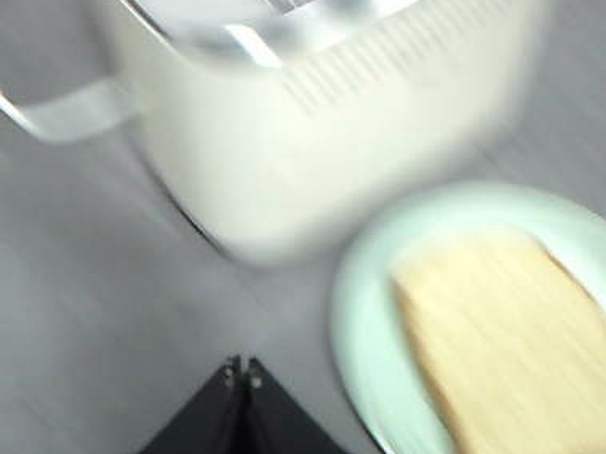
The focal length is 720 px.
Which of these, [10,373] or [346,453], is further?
[10,373]

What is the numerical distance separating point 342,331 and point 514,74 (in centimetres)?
19.1

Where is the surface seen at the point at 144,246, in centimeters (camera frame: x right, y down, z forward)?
(-10.4, 1.3, 47.0)

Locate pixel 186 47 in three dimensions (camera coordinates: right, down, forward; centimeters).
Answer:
(-5.2, -8.0, 32.2)

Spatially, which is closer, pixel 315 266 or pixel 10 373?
pixel 10 373

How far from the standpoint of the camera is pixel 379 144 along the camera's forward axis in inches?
16.25

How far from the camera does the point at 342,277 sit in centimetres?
45.7

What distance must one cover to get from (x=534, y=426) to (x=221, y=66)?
24.7 centimetres

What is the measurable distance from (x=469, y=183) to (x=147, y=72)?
23.1 centimetres

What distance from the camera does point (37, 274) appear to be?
1.497ft

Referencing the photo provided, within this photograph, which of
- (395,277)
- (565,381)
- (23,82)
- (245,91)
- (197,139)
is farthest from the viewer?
(23,82)

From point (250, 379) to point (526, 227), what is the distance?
0.388 metres

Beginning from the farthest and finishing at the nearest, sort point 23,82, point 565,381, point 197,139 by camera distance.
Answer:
1. point 23,82
2. point 565,381
3. point 197,139

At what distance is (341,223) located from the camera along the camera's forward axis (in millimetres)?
463

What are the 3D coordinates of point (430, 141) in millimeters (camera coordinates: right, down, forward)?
(77, -52, 452)

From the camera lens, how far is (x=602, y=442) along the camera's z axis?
1.280ft

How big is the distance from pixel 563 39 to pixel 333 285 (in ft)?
0.933

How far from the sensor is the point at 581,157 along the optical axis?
0.513 m

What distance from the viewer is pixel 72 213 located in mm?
484

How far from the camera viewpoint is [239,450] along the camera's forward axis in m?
0.112

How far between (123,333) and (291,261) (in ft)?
0.375

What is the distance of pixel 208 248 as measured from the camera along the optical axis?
1.539 feet
